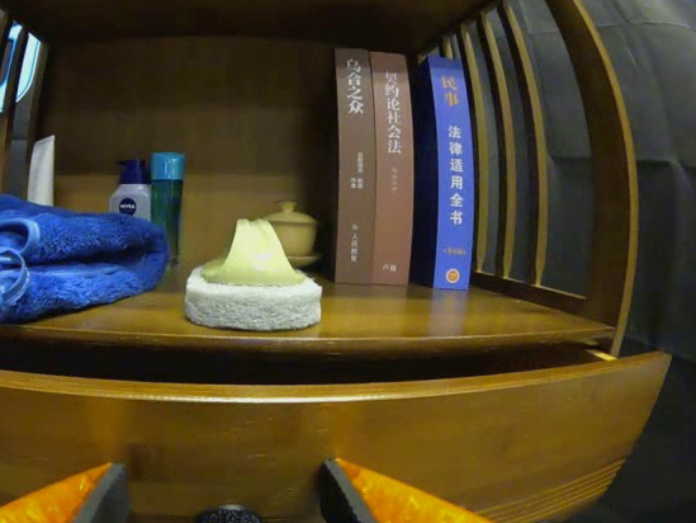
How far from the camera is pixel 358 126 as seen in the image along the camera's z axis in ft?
1.241

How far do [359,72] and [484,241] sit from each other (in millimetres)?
235

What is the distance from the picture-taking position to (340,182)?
38.0cm

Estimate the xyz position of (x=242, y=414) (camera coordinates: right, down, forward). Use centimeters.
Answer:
(-3.2, 5.7, 12.4)

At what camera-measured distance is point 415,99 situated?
0.417 m

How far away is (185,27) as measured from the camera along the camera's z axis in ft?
1.455

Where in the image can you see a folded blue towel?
[14, 257]

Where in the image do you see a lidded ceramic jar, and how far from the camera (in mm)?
[293,231], 434 mm

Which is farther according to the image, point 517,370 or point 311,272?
point 311,272

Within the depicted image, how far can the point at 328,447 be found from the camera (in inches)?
5.27

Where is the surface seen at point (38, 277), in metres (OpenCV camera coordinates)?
(-0.152, 0.006, 0.166)

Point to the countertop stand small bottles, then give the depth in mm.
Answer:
(162, 191), 404 mm

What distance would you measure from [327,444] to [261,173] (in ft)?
1.463

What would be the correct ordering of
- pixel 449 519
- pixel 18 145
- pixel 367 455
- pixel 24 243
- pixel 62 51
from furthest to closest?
pixel 62 51
pixel 18 145
pixel 24 243
pixel 367 455
pixel 449 519

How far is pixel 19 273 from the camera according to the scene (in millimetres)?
145

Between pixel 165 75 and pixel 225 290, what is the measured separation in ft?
1.457

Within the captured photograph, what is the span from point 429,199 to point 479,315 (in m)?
0.169

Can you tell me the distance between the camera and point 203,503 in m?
0.120

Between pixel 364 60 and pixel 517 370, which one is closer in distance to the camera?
pixel 517 370

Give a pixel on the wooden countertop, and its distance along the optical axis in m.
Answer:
(420,326), 0.229 m

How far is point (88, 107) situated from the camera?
17.25 inches

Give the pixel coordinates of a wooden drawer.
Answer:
(217, 428)
